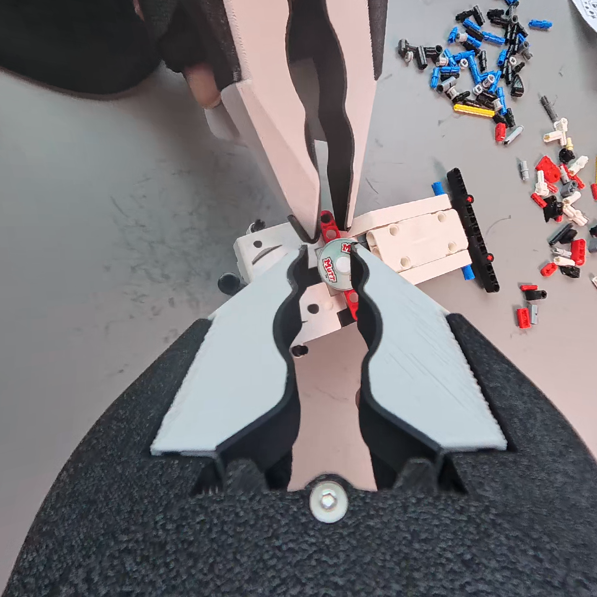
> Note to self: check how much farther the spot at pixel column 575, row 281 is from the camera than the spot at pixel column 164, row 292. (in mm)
58 mm
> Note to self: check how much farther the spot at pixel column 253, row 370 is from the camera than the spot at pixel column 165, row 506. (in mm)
22 mm
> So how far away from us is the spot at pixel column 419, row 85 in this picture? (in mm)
263 mm
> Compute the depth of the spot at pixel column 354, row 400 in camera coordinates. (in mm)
237 mm
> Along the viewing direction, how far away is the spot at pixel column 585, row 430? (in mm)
269 mm
